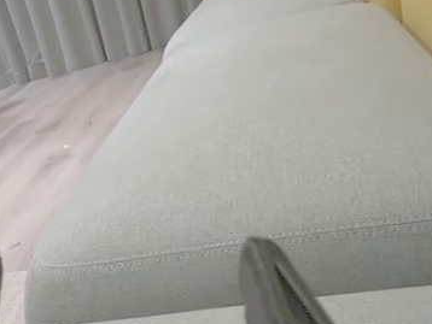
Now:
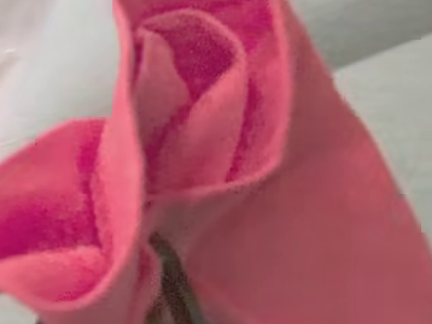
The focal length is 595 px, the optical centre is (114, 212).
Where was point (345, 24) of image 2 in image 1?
[338, 246]
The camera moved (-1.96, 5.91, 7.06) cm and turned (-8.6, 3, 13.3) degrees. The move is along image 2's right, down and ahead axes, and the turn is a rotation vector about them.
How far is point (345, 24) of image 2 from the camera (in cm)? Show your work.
Same point in image 1: (338, 246)
Lens distortion: small
Corrected for the turn = (338, 246) rotated by (8.6, -3, -13.3) degrees = (297, 109)
Disparity in y = 109 - 24 = 85 px
Pixels from centre = 109 - 212 = -103 px
Depth = (focal length * move down - pixels from centre * move ahead) / disparity = (595 * 5.91 - (-103) * 7.06) / 85 = (3516.45 - (-727.18)) / 85 = 4243.63 / 85 = 49.9 cm
